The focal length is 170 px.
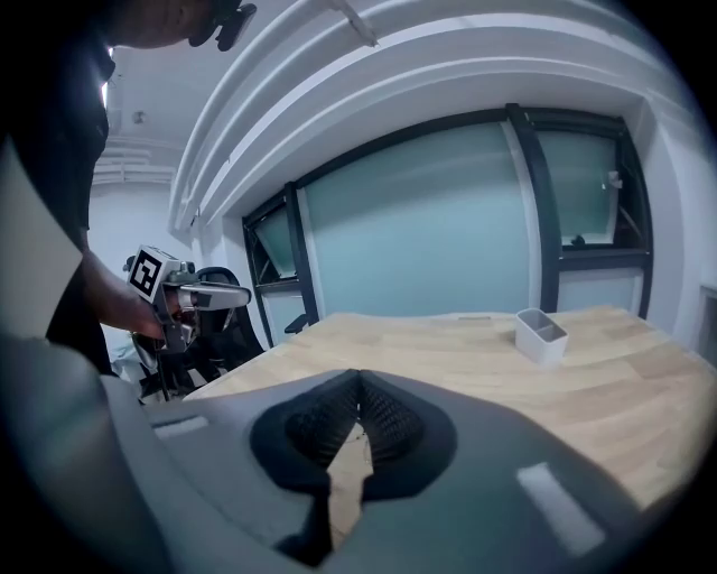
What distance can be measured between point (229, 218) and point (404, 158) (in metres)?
1.977

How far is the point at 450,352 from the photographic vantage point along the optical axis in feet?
1.383

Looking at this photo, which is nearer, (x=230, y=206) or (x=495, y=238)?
(x=495, y=238)

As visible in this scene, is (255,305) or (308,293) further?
(255,305)

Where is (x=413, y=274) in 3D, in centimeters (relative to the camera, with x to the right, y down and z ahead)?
(35.7, -7.9, 109.4)

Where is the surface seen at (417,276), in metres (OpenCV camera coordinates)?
(0.378, -0.064, 1.088)

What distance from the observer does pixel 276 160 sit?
99.9 cm

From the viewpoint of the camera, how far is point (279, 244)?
1797mm

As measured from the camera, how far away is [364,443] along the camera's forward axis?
0.713 ft

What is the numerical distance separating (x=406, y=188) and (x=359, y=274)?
68.9cm

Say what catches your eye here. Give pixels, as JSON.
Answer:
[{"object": "white container", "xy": [541, 334]}]

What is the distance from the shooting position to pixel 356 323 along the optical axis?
76.7cm

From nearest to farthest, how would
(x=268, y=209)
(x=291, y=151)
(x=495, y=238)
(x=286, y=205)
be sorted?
(x=495, y=238) → (x=291, y=151) → (x=286, y=205) → (x=268, y=209)

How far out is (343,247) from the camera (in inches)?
51.26

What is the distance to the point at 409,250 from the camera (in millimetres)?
1075

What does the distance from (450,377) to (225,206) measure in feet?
7.545

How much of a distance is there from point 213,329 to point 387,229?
1.084 m

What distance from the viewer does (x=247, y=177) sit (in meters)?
1.209
